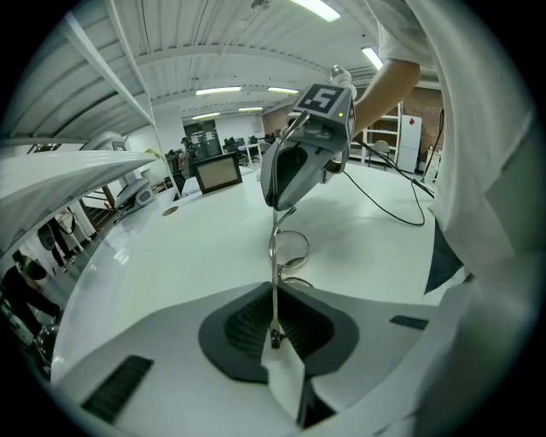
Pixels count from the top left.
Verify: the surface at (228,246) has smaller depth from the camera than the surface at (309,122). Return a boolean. False
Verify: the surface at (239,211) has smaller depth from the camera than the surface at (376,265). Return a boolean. False
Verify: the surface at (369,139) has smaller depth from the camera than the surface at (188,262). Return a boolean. False
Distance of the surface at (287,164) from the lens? Estimated at 18.2 cm.
